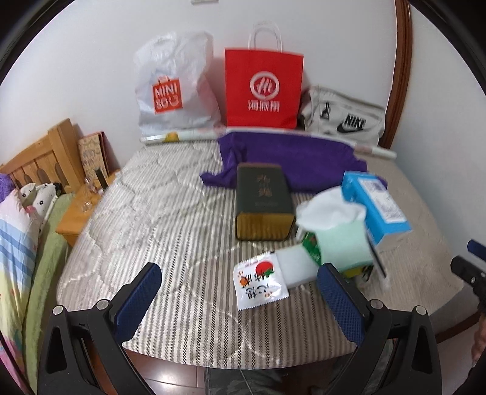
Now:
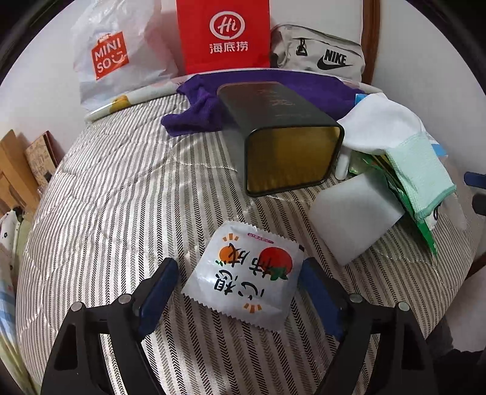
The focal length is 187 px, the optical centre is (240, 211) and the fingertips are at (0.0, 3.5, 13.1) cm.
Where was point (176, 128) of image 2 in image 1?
[208, 182]
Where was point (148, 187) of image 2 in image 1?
[184, 220]
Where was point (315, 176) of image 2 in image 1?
[279, 237]
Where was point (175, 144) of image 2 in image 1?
[206, 193]
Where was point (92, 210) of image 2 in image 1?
[147, 223]
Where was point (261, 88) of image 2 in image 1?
[262, 173]
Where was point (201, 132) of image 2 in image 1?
[224, 188]
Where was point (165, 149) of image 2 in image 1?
[199, 195]
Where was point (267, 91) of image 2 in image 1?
[263, 177]
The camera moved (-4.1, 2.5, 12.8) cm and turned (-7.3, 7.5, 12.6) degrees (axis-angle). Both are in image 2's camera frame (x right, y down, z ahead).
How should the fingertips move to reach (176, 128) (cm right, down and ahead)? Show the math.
Same point in image 1: (208, 182)
Lens distortion: too large to triangulate
Estimated depth ~ 21.1 cm
Right of the camera ~ -8.2 cm
Down from the camera ~ -10.5 cm
From the fingertips = (right, down, depth) - fingertips = (-8.2, -10.5, 21.1) - (0.0, 3.5, 13.1) = (-8.2, -14.0, 8.0) cm
Would the fingertips close on that exact spot? no
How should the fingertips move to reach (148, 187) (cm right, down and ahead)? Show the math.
Same point in image 1: (184, 220)
Lens distortion: too large to triangulate
Estimated depth ~ 16.9 cm
Right of the camera ~ -9.2 cm
Down from the camera ~ -2.3 cm
From the fingertips = (right, down, depth) - fingertips = (-9.2, -2.3, 16.9) - (0.0, 3.5, 13.1) = (-9.2, -5.8, 3.8) cm
Would the fingertips close on that exact spot? no
